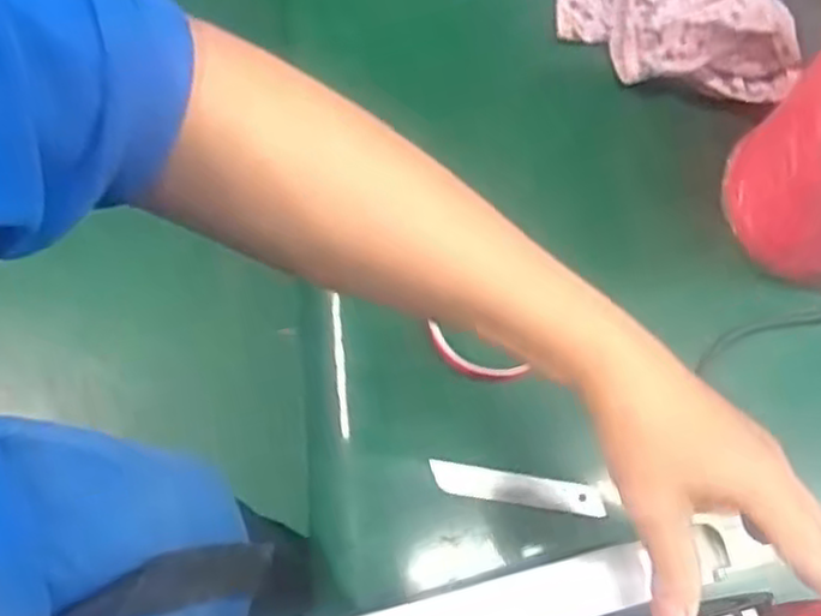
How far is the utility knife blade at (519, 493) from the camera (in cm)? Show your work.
Opposite edges: (431, 475), (608, 505)
Actual size ≈ 10.6 cm
Apparent size = √((608 - 431)² + (505 - 475)²) = 180 px
Focal length ≈ 870 px
Depth = focal length × actual size / apparent size = 870 × 10.6 / 180 = 51.2 cm
